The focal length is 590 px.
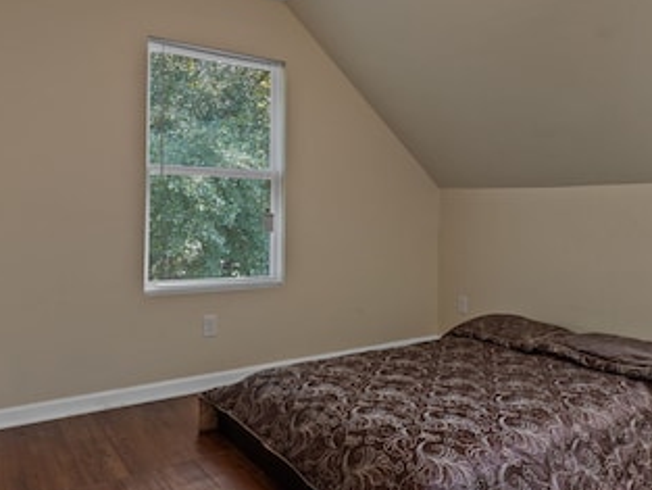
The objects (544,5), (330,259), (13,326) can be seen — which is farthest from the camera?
(330,259)

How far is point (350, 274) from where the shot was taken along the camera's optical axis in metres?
4.17

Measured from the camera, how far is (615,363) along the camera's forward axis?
254 centimetres

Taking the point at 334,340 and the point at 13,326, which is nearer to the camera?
the point at 13,326

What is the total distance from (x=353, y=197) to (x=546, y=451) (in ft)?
8.17

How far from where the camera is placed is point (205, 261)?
3655 mm

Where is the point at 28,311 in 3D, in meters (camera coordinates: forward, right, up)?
(3.13, -1.46, -0.32)

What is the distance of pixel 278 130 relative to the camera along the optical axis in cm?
381

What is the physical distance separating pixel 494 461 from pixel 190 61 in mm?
2773

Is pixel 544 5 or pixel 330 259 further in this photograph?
pixel 330 259

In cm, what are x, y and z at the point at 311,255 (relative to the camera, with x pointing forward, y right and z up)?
(398, -8, -6)

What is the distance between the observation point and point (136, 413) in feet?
10.7

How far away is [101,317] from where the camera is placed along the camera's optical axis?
3315 mm

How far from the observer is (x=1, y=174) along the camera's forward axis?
3042 mm

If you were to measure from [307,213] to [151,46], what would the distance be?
1380 mm

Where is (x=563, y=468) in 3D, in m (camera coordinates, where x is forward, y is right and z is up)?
(1.91, 0.78, -0.72)

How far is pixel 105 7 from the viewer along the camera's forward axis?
3.20 meters

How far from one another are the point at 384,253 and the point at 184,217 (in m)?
1.48

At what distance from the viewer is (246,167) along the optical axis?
147 inches

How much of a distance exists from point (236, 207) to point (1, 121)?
4.28 feet

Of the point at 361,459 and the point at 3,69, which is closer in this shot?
the point at 361,459

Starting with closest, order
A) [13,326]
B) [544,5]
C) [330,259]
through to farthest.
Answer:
1. [544,5]
2. [13,326]
3. [330,259]

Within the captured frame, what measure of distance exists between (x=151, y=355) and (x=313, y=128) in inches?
67.3
